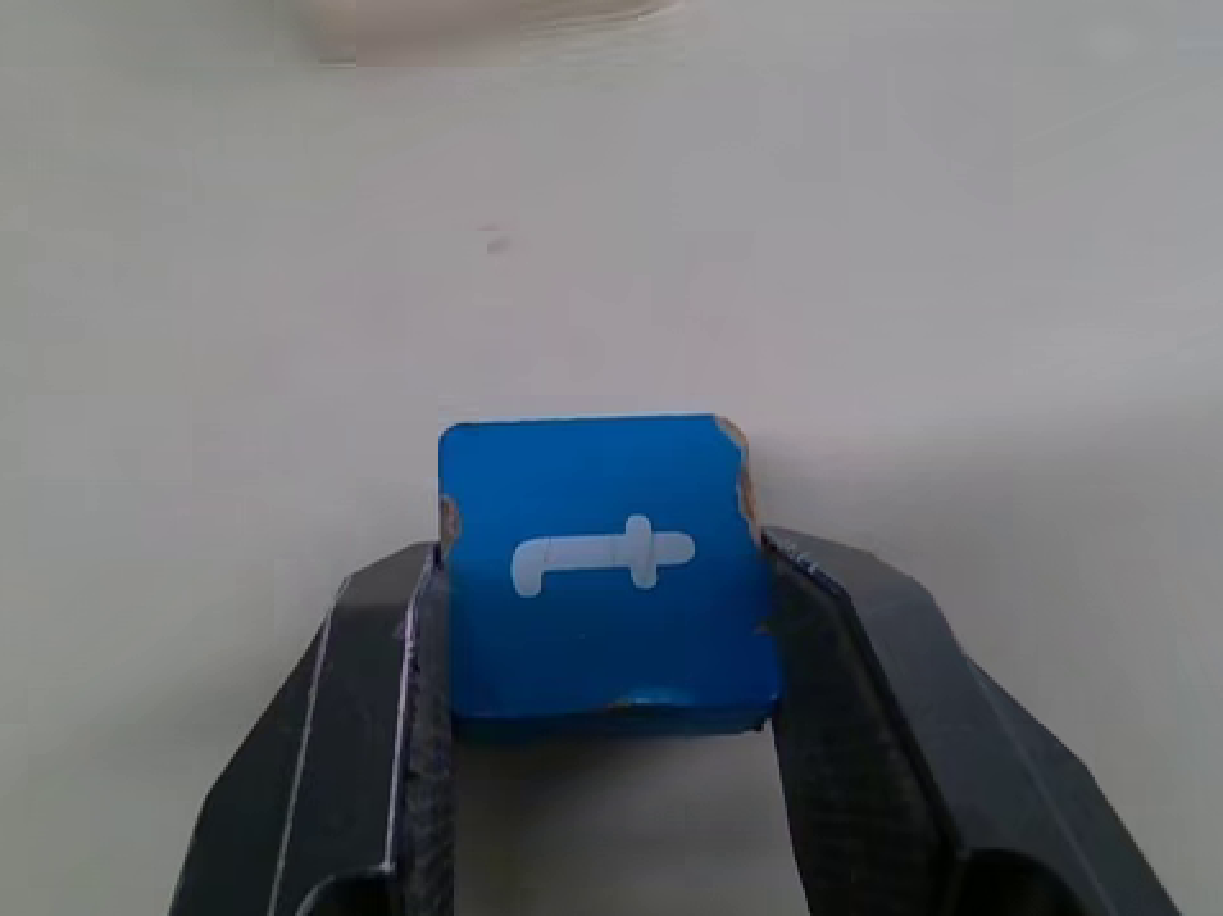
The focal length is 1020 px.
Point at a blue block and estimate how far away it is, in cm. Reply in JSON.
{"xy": [598, 537], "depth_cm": 9.7}
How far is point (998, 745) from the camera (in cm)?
6.3
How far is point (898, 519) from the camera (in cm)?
11.4
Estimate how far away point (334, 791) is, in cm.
6.3
